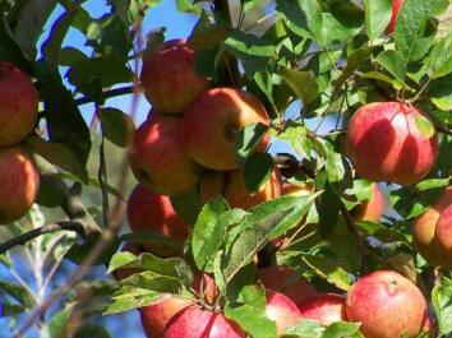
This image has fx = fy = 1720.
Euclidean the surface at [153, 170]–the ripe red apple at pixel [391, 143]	18 centimetres
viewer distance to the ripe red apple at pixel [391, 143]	125 centimetres
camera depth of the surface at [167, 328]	123 centimetres
